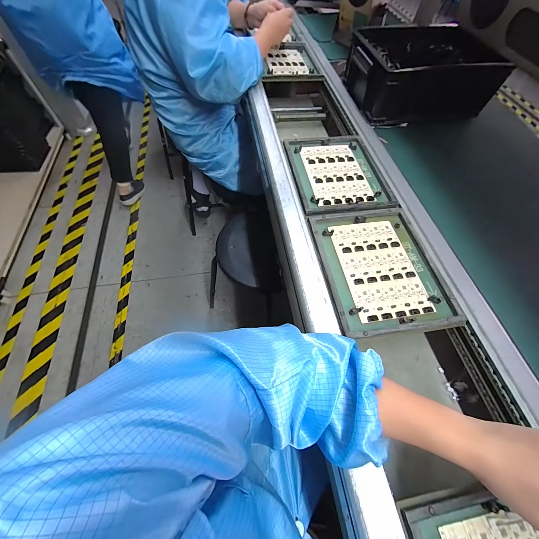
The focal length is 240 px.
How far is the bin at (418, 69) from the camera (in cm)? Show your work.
Edges: (344, 74), (513, 69)
Real span ~ 47.1 cm
Span in pixels = sqrt((513 - 344)**2 + (74 - 69)**2) = 169 px
Distance = focal length * real span / span in pixels = 240 * 47.1 / 169 = 66.9 cm
